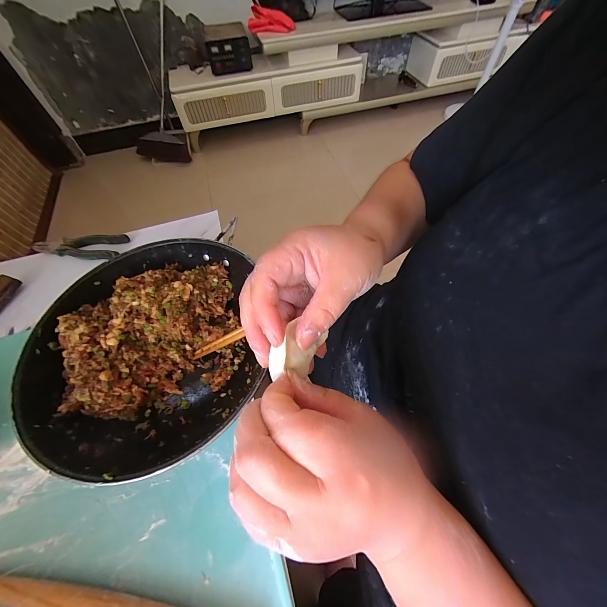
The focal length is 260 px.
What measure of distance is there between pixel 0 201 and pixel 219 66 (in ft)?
4.366

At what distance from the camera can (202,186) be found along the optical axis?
1.810 m

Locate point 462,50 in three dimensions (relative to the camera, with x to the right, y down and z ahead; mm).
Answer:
(1017, -1617, 1656)

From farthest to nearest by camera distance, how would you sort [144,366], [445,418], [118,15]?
1. [118,15]
2. [144,366]
3. [445,418]

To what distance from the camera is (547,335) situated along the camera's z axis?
0.143 meters

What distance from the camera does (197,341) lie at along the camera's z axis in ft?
1.275

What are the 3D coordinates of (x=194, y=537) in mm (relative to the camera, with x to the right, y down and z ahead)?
(-123, 263, 291)

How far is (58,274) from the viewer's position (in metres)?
0.508

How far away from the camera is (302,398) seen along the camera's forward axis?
14.3 centimetres

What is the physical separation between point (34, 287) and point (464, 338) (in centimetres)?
69.1

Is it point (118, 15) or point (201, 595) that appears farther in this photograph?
point (118, 15)

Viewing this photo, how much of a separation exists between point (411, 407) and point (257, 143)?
6.692 ft

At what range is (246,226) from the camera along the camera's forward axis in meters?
2.136

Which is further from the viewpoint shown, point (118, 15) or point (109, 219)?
point (109, 219)

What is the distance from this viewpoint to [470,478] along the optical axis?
156 millimetres

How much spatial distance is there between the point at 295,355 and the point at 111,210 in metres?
2.215

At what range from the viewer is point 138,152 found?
5.854 ft

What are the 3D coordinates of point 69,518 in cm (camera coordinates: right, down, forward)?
(-27.5, 25.3, 30.4)

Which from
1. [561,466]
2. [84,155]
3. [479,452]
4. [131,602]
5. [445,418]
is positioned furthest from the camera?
[84,155]

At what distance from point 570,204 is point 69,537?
1.785 ft

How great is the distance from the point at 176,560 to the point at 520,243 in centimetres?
43.2

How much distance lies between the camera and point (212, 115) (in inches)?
64.64

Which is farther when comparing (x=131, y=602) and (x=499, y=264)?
(x=131, y=602)
